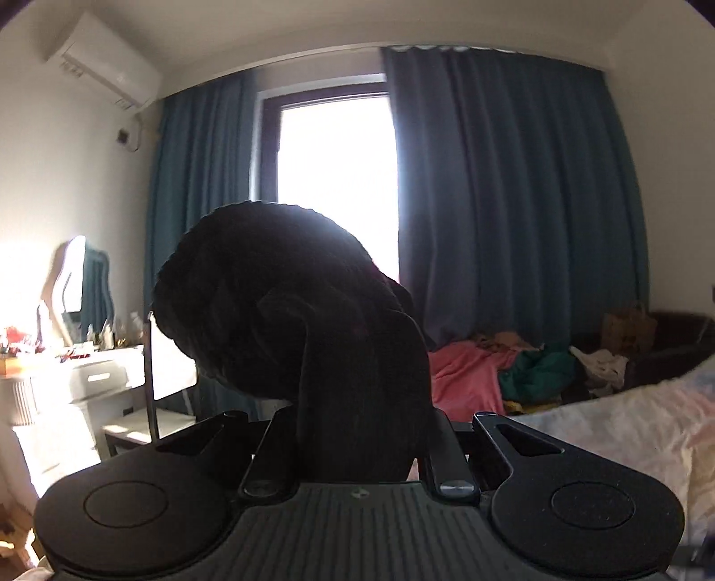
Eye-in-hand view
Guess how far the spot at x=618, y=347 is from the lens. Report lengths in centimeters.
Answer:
126.9 centimeters
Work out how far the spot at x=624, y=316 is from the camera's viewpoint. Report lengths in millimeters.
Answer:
1302 millimeters
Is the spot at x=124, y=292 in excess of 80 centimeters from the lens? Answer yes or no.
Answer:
yes
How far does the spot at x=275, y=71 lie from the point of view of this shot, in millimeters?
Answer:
1734 millimeters
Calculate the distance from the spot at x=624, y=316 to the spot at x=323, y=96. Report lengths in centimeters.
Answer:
208.3 centimeters
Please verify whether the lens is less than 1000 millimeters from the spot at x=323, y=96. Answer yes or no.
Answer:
no
